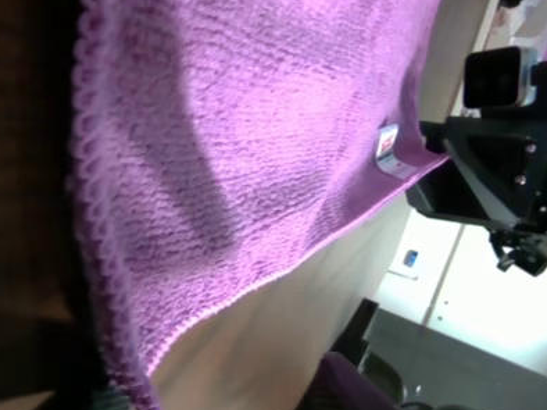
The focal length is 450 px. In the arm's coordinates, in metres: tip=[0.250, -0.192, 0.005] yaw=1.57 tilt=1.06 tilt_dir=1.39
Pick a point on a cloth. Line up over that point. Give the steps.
Cloth: at (250, 60)
Spot straight below the gripper: (171, 351)
Offset right in the image ≈ 0.037 m
Offset up in the image ≈ 0.054 m
Image right, in the arm's axes = (cos(yaw), sin(yaw)) = (cos(1.57), sin(1.57)) = (0.001, 1.000)
Image up, in the arm's axes = (-sin(yaw), cos(yaw)) = (-1.000, 0.001)
Move = offset right · image right + offset up · image up = 0.037 · (0.001, 1.000) + 0.054 · (-1.000, 0.001) = (-0.054, 0.037) m
Goal = tip + move = (0.250, -0.192) + (-0.054, 0.037) = (0.196, -0.155) m
Length of the move = √((-0.054)² + 0.037²) = 0.065 m
Lined up to begin with (within 0.02 m)? 0.065 ≥ 0.02, so no
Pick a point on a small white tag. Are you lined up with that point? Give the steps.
Small white tag: at (389, 164)
Spot straight below the gripper: (171, 351)
Offset right in the image ≈ 0.195 m
Offset up in the image ≈ -0.042 m (measured parallel to the ground, though from here the point appears above the landing spot)
Image right, in the arm's axes = (cos(yaw), sin(yaw)) = (cos(1.57), sin(1.57)) = (0.001, 1.000)
Image up, in the arm's axes = (-sin(yaw), cos(yaw)) = (-1.000, 0.001)
Move = offset right · image right + offset up · image up = 0.195 · (0.001, 1.000) + (-0.042) · (-1.000, 0.001) = (0.042, 0.195) m
Goal = tip + move = (0.250, -0.192) + (0.042, 0.195) = (0.292, 0.003) m
Length of the move = √(0.042² + 0.195²) = 0.199 m
Lined up (within 0.02 m)? 0.199 ≥ 0.02, so no
